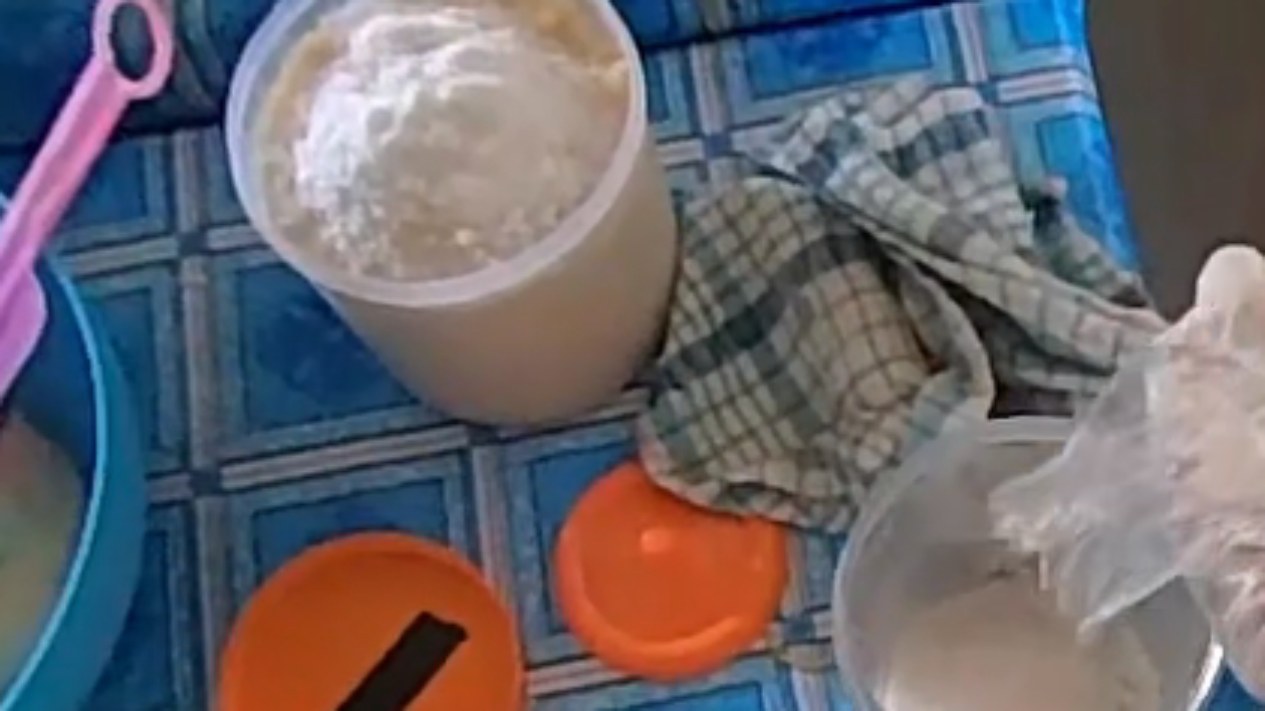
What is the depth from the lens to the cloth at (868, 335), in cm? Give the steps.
Opposite edges: (655, 481), (1058, 184)
Real size across the line of sight ≈ 17.1 cm
Size in pixels = √((1058 − 655)² + (481 − 184)²) = 501 px
Focal length ≈ 1690 px
Depth = focal length × real size / size in pixels = 1690 × 17.1 / 501 = 57.7 cm
